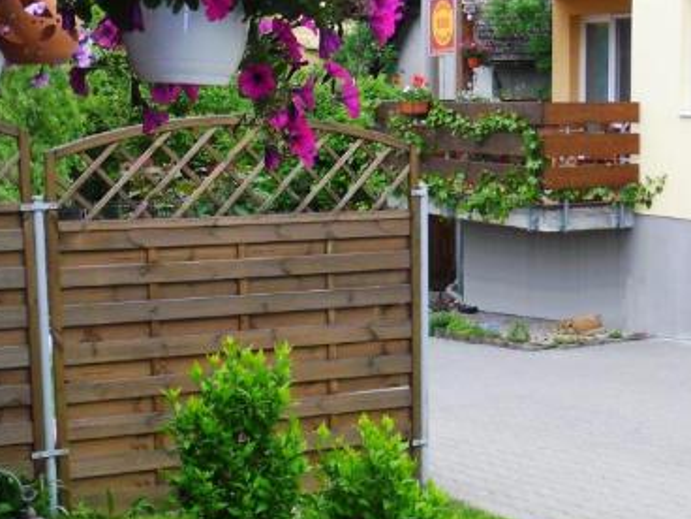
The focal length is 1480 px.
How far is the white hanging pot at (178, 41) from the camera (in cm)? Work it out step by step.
Edge pixels: (123, 38), (245, 51)
True size ≈ 32.2 cm
Size in pixels = √((245 - 123)² + (51 - 38)²) = 123 px
Distance from the camera = focal length · true size / size in pixels = 1480 · 32.2 / 123 = 387.4 cm
